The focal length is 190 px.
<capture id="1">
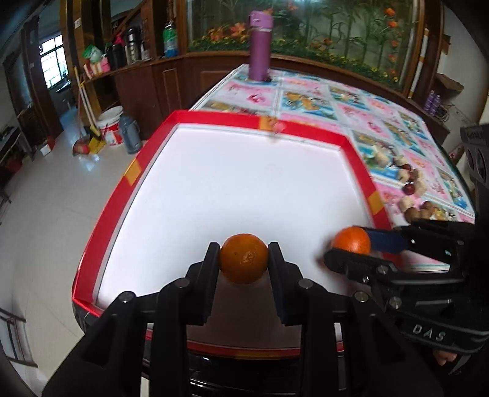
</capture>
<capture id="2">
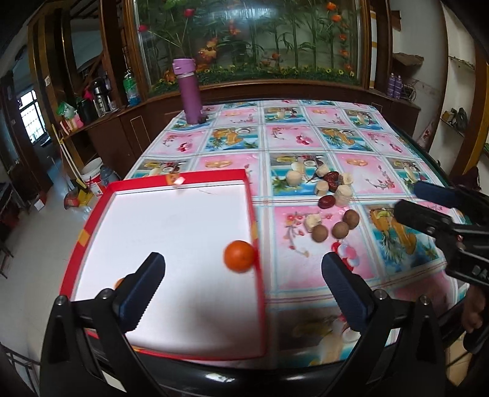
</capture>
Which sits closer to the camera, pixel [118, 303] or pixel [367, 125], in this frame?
pixel [118, 303]
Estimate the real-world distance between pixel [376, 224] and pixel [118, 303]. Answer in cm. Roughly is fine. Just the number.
30
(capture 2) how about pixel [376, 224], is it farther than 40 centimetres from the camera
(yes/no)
no
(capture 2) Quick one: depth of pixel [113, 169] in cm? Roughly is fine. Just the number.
145
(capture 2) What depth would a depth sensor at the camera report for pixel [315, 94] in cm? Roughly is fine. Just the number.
114
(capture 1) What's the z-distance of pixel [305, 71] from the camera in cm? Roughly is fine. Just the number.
100
